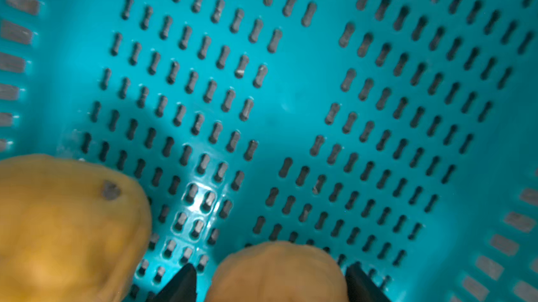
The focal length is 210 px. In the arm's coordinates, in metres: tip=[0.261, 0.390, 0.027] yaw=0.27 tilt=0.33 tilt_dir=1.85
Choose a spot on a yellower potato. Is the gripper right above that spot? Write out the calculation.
Yellower potato: pixel (53, 241)
Where the gripper would land: (275, 273)
Offset right in the image ≈ -0.065 m
Offset up in the image ≈ 0.030 m
Image right, in the arm's axes = (cos(yaw), sin(yaw)) = (cos(0.27), sin(0.27)) = (0.964, 0.267)
Image up, in the arm's axes = (-sin(yaw), cos(yaw)) = (-0.267, 0.964)
Move = offset right * image right + offset up * image up = -0.065 * (0.964, 0.267) + 0.030 * (-0.267, 0.964) = (-0.071, 0.012) m
Target = tip + move = (0.261, 0.390) + (-0.071, 0.012) = (0.190, 0.402) m
Distance to move = sqrt((-0.071)^2 + 0.012^2) = 0.072 m
Lined up (within 0.02 m)? 0.072 >= 0.02, so no
